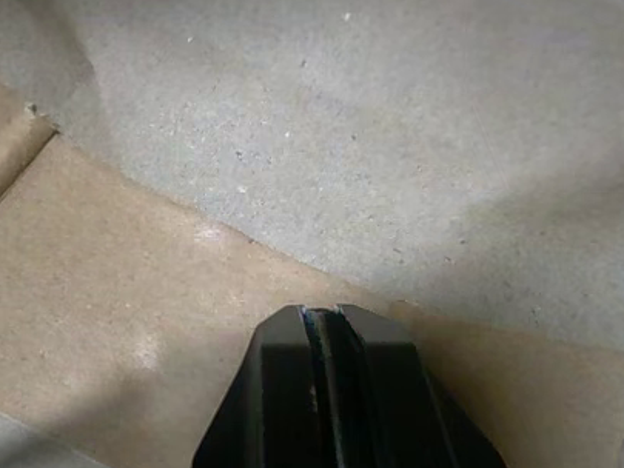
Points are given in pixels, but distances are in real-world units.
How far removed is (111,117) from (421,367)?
7.4cm

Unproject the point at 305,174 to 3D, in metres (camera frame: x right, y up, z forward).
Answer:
(-0.001, 0.011, 0.112)

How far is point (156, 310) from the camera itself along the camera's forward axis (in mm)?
102

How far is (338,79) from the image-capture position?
0.394 ft

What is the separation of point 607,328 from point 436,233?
3.2cm

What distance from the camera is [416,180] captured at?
11.4 centimetres

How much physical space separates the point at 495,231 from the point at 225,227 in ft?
0.159

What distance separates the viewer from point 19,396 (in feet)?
0.292

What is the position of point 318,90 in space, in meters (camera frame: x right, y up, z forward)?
(0.001, 0.028, 0.119)

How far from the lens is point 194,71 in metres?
0.118

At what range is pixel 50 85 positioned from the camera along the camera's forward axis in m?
0.112

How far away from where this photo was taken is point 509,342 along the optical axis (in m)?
0.099

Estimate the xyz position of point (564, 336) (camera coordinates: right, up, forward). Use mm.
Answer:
(41, -17, 100)

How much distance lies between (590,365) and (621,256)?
0.025m

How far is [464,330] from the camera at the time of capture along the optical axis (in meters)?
0.102

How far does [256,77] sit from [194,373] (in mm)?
59

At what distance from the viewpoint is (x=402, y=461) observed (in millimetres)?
62

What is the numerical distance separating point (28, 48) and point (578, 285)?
110 millimetres
